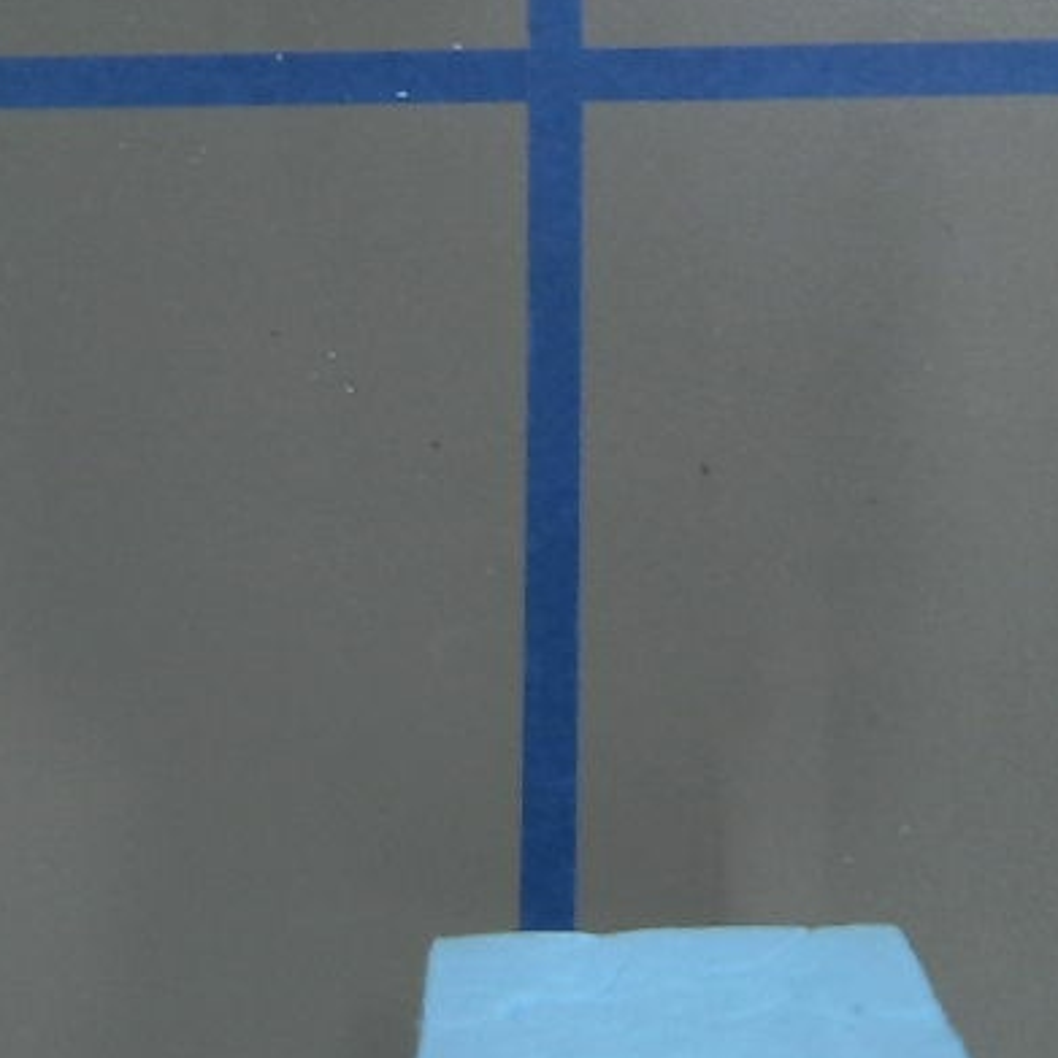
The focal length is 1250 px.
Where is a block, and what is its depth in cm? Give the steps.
Location: (702, 1013)
Endpoints: (423, 1016), (943, 1016)
Apparent span = 943 - 423 = 520 px
Real span ≈ 6.3 cm
Depth = focal length · real span / apparent span = 1250 · 6.3 / 520 = 15.1 cm
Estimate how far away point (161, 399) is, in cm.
23.4
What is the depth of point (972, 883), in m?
0.222
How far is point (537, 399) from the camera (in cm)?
23.0
